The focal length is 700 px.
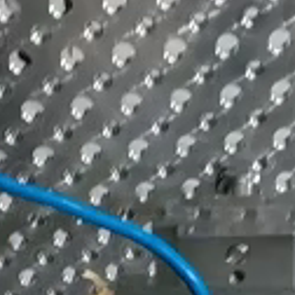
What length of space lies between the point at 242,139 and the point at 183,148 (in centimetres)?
2.5

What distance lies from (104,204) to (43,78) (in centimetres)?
6.0

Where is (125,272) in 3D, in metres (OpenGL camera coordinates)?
(-0.010, -0.058, -0.323)

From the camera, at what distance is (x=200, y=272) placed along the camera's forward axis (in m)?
0.180

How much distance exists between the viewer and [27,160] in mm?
303

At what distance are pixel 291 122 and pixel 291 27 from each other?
3.9 centimetres

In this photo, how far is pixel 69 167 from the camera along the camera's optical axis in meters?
0.303

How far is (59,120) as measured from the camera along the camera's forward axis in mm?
294

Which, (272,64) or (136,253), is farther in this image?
(136,253)

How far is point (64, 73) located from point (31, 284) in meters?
0.106

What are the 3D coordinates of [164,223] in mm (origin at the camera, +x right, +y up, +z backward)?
(4, -20, -181)

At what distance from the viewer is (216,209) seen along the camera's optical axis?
0.597 ft

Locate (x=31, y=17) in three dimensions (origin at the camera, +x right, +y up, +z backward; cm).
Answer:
(-4.3, 4.8, -27.7)

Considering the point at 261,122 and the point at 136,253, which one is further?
the point at 136,253

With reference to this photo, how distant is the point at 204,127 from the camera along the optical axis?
11.38 inches

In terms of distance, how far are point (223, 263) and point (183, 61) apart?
0.118 meters

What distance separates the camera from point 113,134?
0.295m

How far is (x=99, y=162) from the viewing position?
30.0 cm

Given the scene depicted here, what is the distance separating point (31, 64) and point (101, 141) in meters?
0.041

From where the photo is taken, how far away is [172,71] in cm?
27.9
